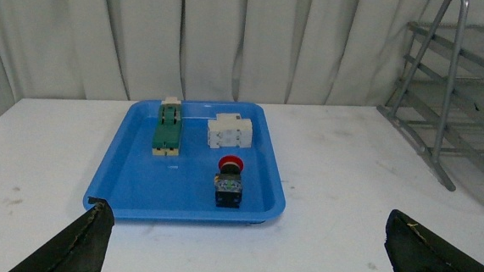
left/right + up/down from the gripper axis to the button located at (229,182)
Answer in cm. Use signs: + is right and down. 1.4, 21.9
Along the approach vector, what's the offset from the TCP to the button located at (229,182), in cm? 29.3
